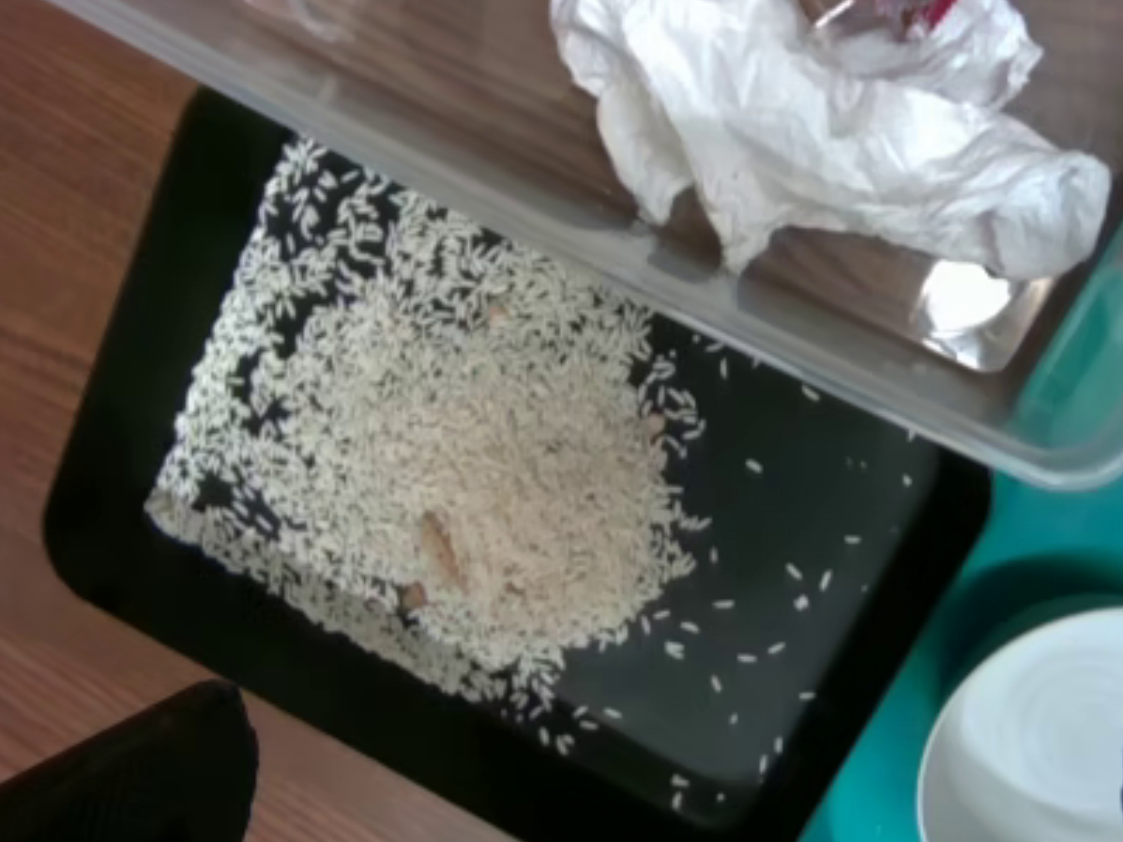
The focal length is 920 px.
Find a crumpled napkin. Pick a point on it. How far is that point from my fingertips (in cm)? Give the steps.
Where the fingertips would meet: pixel (688, 734), depth ~ 9.5 cm
Crumpled napkin: pixel (778, 111), depth ~ 24.1 cm
Ahead = object depth - fingertip depth = 24.1 - 9.5 = 14.6 cm
Right of the fingertips ~ 2.2 cm
Down from the fingertips ~ -11.3 cm
Total distance = sqrt(ahead**2 + right**2 + down**2) = sqrt(14.6**2 + 2.2**2 + (-11.3)**2) = 18.6 cm
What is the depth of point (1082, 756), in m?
0.306
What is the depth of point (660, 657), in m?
0.325
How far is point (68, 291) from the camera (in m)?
0.337
